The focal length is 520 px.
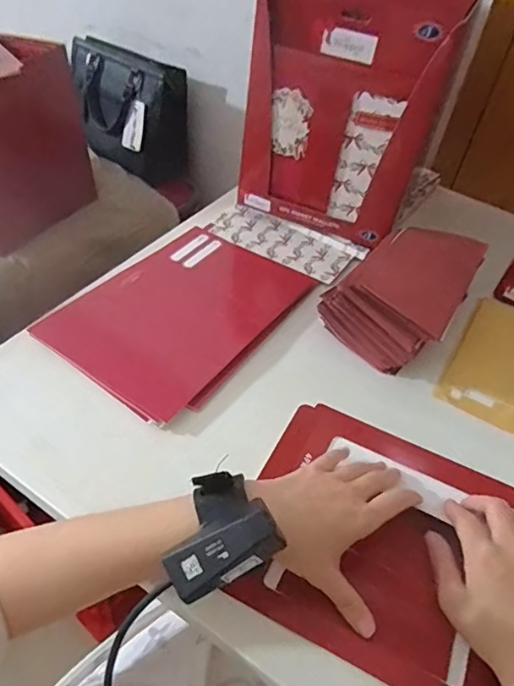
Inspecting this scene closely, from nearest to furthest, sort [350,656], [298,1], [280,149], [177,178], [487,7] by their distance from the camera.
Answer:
1. [350,656]
2. [298,1]
3. [280,149]
4. [487,7]
5. [177,178]

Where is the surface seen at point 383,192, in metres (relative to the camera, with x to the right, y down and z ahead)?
(0.144, -0.170, 0.618)

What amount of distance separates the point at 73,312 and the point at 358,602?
39.2 cm

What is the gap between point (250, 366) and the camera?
524mm

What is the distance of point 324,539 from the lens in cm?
35.3

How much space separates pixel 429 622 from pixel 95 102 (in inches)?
41.71

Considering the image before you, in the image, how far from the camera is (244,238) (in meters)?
0.671

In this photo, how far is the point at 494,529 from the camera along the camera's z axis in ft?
1.235

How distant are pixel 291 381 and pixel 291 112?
0.300m

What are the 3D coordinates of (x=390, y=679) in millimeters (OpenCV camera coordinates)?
(90, 225, 334)

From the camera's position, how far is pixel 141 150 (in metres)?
1.025

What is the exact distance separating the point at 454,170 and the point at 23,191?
70.1 cm

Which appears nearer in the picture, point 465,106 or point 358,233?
point 358,233

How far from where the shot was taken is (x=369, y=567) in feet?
1.258

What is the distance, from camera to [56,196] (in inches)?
36.24

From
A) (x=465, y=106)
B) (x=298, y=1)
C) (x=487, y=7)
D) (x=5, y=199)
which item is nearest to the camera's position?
(x=298, y=1)

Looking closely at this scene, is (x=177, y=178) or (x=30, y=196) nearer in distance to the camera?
(x=30, y=196)

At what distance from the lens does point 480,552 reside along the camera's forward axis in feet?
1.170

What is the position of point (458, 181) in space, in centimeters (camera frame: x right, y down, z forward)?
(30.5, -24.3, 82.9)

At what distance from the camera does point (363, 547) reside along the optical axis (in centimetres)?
39.3

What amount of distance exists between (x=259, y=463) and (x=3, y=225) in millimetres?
708

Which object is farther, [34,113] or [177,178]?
[177,178]

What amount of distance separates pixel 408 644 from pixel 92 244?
2.467ft
